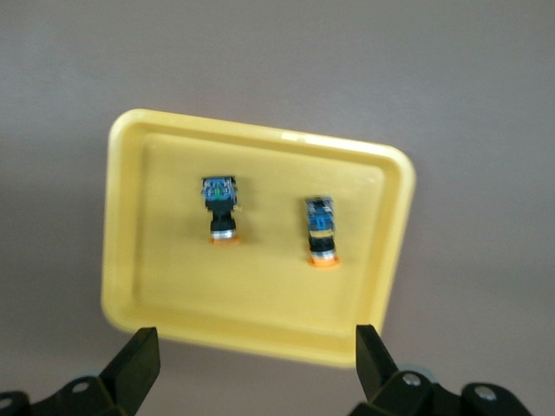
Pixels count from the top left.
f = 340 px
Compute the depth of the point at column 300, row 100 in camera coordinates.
36.9cm.

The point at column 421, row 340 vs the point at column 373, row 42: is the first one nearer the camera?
No.

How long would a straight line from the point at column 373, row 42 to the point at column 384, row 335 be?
34.4cm.

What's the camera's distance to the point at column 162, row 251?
41.5cm.

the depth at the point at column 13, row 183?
40.7cm.

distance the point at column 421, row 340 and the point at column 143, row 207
37.9cm.

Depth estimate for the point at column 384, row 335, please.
41.8cm.

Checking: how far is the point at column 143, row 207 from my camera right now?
40.5cm.

